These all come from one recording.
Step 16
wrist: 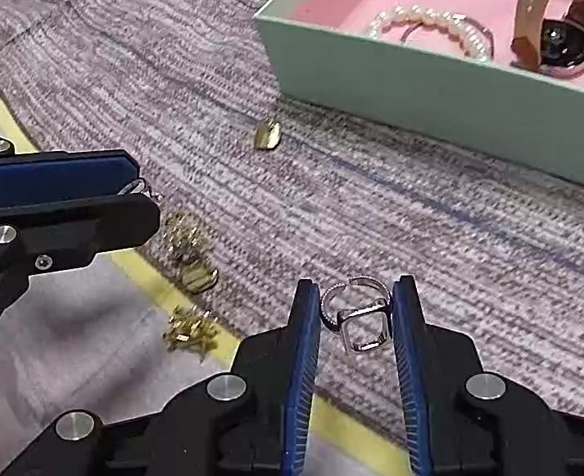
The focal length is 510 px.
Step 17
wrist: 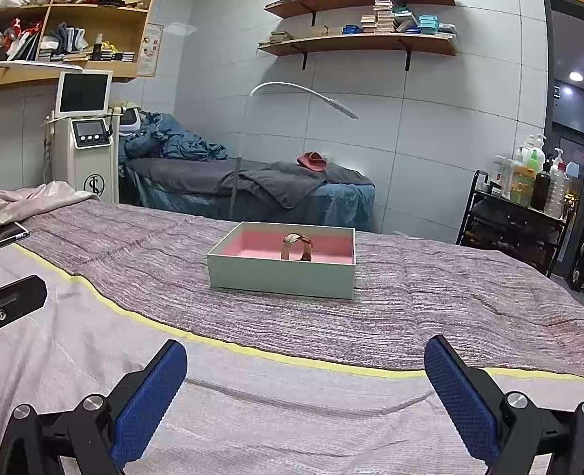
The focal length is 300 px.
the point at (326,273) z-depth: 36.4 centimetres
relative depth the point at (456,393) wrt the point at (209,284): -33.7 centimetres
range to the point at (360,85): 146.5 centimetres
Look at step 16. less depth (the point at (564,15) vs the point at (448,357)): The point at (448,357)
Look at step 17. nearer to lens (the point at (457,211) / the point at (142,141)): The point at (457,211)
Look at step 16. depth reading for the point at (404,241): 18.4 centimetres
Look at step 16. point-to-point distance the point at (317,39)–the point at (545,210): 11.5 centimetres
